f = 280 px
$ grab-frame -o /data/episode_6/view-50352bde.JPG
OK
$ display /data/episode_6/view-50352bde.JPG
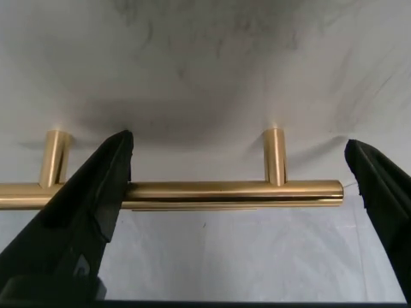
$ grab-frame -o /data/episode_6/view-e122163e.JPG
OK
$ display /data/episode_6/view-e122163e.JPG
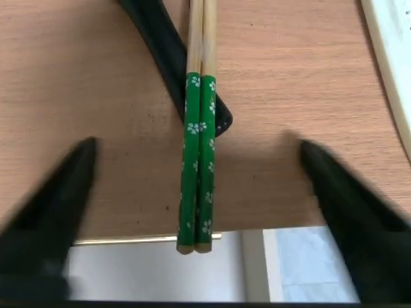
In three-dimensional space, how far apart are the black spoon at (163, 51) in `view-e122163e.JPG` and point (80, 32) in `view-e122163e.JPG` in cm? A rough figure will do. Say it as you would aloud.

six centimetres

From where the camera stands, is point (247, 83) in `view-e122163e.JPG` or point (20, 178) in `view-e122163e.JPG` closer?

point (20, 178) in `view-e122163e.JPG`

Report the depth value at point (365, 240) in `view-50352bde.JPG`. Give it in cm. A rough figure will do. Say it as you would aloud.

fifty-one centimetres

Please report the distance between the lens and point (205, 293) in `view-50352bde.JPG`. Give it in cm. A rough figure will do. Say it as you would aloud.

forty-nine centimetres

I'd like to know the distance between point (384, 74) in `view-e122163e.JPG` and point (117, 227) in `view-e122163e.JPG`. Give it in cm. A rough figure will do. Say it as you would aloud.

seventeen centimetres

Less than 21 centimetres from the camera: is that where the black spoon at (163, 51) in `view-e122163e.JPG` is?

yep

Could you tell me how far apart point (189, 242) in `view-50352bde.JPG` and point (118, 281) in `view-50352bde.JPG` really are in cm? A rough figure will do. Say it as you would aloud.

fourteen centimetres

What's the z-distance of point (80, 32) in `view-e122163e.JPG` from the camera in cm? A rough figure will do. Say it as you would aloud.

sixteen centimetres

